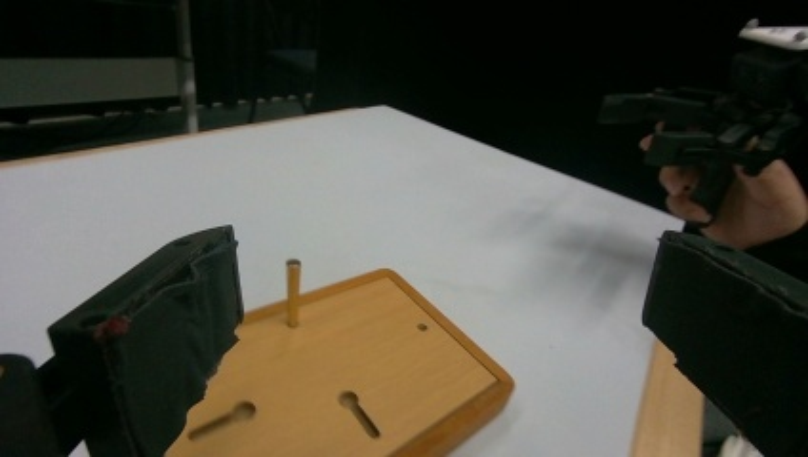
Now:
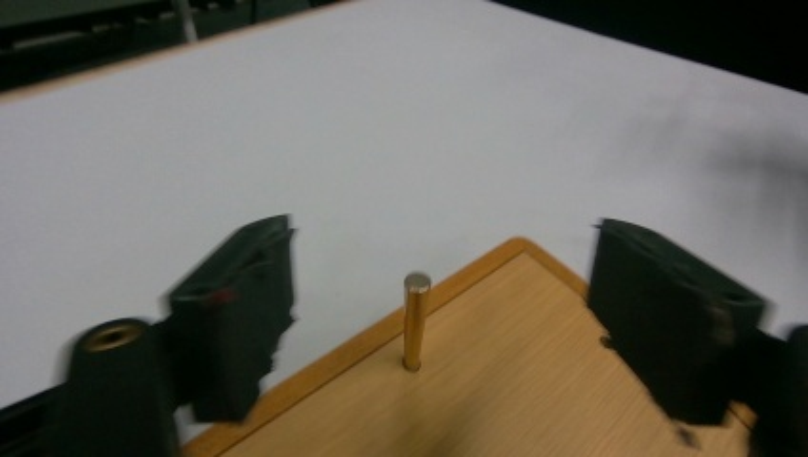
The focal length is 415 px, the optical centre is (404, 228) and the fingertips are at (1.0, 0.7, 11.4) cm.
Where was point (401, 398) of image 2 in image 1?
[279, 340]
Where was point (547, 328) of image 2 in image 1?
[386, 316]
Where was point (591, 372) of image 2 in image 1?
[404, 340]
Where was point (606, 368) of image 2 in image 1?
[415, 339]
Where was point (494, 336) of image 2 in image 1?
[350, 316]
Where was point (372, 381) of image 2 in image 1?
[265, 330]
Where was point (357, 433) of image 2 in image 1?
[248, 351]
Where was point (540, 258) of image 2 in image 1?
[397, 281]
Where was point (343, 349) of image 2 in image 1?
[252, 312]
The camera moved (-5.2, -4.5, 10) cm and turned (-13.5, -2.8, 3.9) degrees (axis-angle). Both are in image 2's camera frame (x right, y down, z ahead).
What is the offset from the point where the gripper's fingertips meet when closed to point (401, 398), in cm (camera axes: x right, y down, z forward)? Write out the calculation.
Match in image 1: (279, 340)
Lens distortion: small
Without the rotation = (279, 340) rotated by (13.5, 2.8, -3.9) degrees = (309, 246)
Parallax in y = 246 - 398 = -152 px
Pixels from centre = 246 - 228 = 18 px
Depth = (focal length × move down - pixels from centre × move ahead) / parallax = (415 × (-4.5) - 18 × 10) / (-152) = (-1867.5 - 180) / (-152) = -2047.5 / (-152) = 13.5 cm
Right of the camera = (x - centre x) × depth / focal length = (401 - 404) × 13.5 / 415 = -0.1 cm
Down from the camera = (y - centre y) × depth / focal length = (398 - 228) × 13.5 / 415 = 5.5 cm
From the fingertips = (right, down, depth) - fingertips = (-0.1, 5.5, 13.5) - (1.0, 0.7, 11.4) = (-1.1, 4.8, 2.1) cm
Would closing now pinch that exact spot? no
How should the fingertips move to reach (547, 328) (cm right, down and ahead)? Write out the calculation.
Match in image 1: (386, 316)
Lens distortion: small
Without the rotation = (386, 316) rotated by (13.5, 2.8, -3.9) degrees = (409, 217)
Parallax in x = 409 - 547 = -138 px
Pixels from centre = 409 - 404 = 5 px
Depth = (focal length × move right - pixels from centre × move ahead) / parallax = (415 × (-5.2) - 5 × 10) / (-138) = (-2158 - 50) / (-138) = -2208 / (-138) = 16.0 cm
Right of the camera = (x - centre x) × depth / focal length = (547 - 404) × 16.0 / 415 = 5.5 cm
Down from the camera = (y - centre y) × depth / focal length = (328 - 228) × 16.0 / 415 = 3.9 cm
From the fingertips = (right, down, depth) - fingertips = (5.5, 3.9, 16.0) - (1.0, 0.7, 11.4) = (4.5, 3.2, 4.6) cm
Would closing now pinch that exact spot? no
